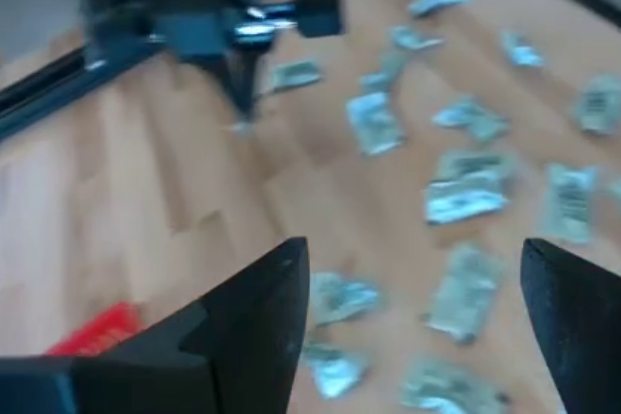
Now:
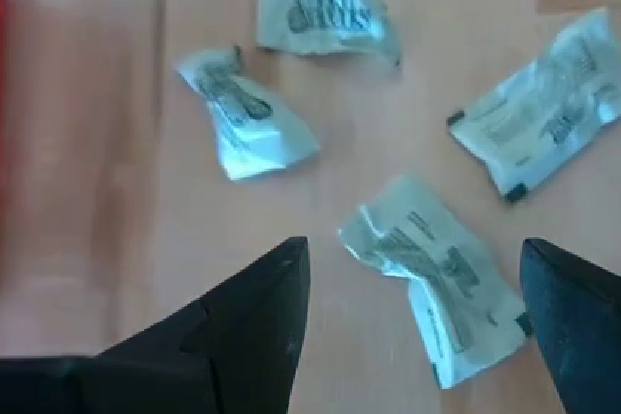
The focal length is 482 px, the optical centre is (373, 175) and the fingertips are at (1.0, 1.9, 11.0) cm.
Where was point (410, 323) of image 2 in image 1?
out of view
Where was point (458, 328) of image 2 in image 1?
out of view
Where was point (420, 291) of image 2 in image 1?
[445, 405]
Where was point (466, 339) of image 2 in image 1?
out of view
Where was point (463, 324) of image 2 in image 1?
[472, 411]
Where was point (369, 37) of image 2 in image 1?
[368, 298]
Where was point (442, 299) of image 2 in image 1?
[457, 404]
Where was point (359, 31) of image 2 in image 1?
[362, 298]
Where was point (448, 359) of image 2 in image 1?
out of view
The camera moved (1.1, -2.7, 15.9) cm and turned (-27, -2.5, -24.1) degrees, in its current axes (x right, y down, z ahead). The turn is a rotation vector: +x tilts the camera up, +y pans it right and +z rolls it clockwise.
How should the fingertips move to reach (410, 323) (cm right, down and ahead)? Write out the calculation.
Same point in image 1: out of view, so can't triangulate
Depth ~ 13.9 cm
Right of the camera = (x - centre x) * depth / focal length = (410 - 373) * 13.9 / 482 = 1.1 cm
Down from the camera = (y - centre y) * depth / focal length = (323 - 175) * 13.9 / 482 = 4.3 cm
From the fingertips = (right, down, depth) - fingertips = (1.1, 4.3, 13.9) - (1.0, 1.9, 11.0) = (0.1, 2.4, 2.9) cm
If I closed now, would that point be between the fingertips? no
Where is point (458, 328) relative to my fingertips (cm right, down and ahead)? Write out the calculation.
Same point in image 1: out of view, so can't triangulate
Depth ~ 12.9 cm
Right of the camera = (x - centre x) * depth / focal length = (458 - 373) * 12.9 / 482 = 2.3 cm
Down from the camera = (y - centre y) * depth / focal length = (328 - 175) * 12.9 / 482 = 4.1 cm
From the fingertips = (right, down, depth) - fingertips = (2.3, 4.1, 12.9) - (1.0, 1.9, 11.0) = (1.3, 2.2, 1.9) cm
If I closed now, would that point be between the fingertips? no
